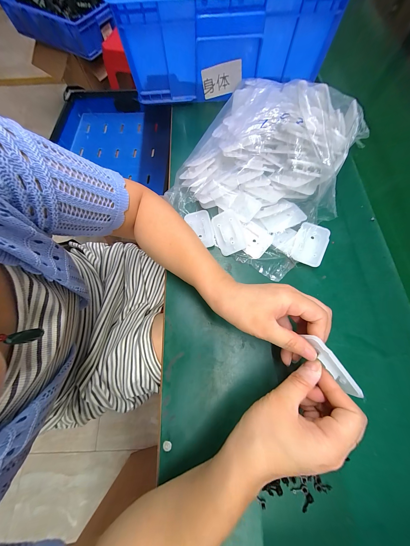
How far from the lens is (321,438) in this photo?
0.141 metres

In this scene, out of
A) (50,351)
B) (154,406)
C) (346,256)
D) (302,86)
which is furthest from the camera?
(154,406)

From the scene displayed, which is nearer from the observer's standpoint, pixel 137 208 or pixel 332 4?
pixel 137 208

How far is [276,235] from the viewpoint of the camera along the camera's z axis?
290mm

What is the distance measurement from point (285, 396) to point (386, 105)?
1462 mm

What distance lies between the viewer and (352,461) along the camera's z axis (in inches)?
8.32

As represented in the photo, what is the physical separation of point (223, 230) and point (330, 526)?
0.361 m

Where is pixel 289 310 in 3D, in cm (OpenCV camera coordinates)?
(8.1, 3.6, 18.1)

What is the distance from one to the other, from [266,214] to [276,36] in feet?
1.185

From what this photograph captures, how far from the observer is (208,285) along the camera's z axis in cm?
20.7

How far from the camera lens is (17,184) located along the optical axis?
145 millimetres

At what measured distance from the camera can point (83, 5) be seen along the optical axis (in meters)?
1.055

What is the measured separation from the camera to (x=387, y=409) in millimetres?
226

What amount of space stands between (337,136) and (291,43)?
0.243 m

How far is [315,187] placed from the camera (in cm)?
30.0

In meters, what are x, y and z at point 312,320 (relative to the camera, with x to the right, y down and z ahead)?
(0.104, 0.046, 0.182)

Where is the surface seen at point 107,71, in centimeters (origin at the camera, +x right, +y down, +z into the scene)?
(-60.3, -124.7, 115.9)

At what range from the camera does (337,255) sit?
29.6 cm

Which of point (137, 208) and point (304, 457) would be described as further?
point (137, 208)

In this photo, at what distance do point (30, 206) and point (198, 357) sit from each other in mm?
237

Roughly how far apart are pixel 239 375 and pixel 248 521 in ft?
0.455

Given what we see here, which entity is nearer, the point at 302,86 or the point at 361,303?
the point at 361,303

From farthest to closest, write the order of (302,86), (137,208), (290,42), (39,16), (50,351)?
(39,16)
(290,42)
(302,86)
(137,208)
(50,351)
